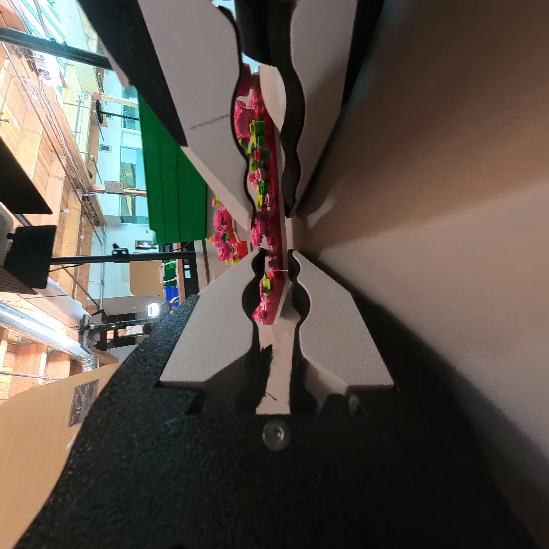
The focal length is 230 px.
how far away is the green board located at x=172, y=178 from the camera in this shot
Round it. ~0.40 m.
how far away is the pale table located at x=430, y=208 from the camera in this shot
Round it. ~0.07 m.
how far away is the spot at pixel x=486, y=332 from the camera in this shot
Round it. ~0.06 m.
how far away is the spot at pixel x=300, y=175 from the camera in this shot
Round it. ~0.12 m.
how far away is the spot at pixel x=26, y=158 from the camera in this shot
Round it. ~4.46 m.
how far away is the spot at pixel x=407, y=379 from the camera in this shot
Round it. ~0.06 m.
